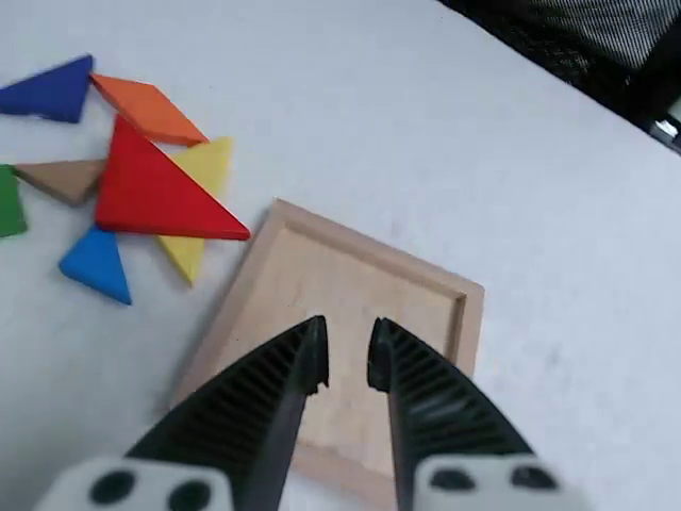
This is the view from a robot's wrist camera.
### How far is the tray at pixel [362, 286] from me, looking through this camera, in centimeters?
About 23.7 cm.

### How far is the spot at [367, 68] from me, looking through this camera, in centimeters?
About 32.4 cm.

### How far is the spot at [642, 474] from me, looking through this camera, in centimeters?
About 23.3 cm.

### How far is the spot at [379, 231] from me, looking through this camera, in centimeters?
About 26.1 cm.

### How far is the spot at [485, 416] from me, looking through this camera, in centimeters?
About 9.2 cm.

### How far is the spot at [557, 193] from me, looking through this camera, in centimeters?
About 31.6 cm.

